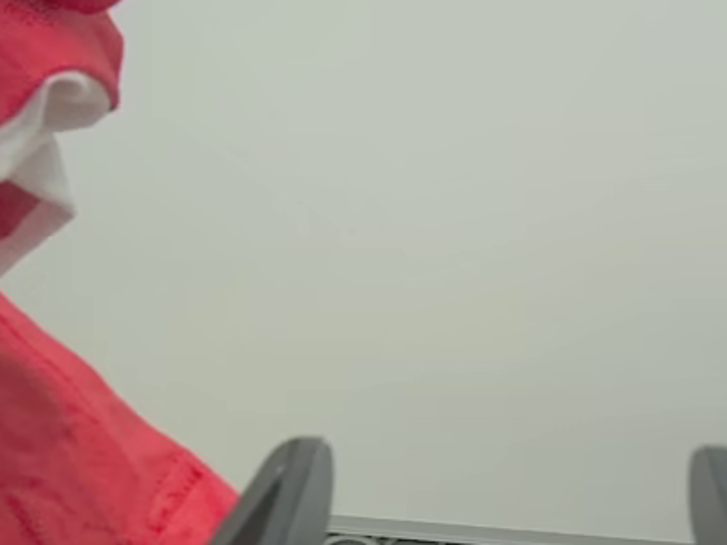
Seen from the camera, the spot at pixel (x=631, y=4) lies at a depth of 608 mm.
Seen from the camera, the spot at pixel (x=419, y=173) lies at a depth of 687 mm.
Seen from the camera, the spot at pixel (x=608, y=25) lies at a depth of 616 mm.
